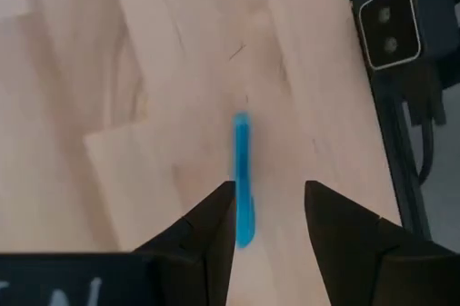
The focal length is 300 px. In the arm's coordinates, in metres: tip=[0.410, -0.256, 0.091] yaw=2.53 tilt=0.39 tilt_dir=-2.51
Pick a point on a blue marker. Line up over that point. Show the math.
Blue marker: pixel (243, 181)
Spot straight below the gripper: (244, 177)
Gap right in the picture ≈ 0.000 m
Gap up in the picture ≈ -0.003 m
Picture right, in the arm's axes = (cos(yaw), sin(yaw)) = (cos(2.53), sin(2.53)) = (-0.819, 0.574)
Picture up, in the arm's axes = (-sin(yaw), cos(yaw)) = (-0.574, -0.819)
Move = gap right × picture right + gap up × picture up = 0.000 × (-0.819, 0.574) + (-0.003) × (-0.574, -0.819) = (0.002, 0.002) m
Target = tip + move = (0.410, -0.256) + (0.002, 0.002) = (0.412, -0.254) m
Distance to move = √(0.002² + 0.002²) = 0.003 m
Already lined up (within 0.02 m)? 0.003 < 0.02, so yes
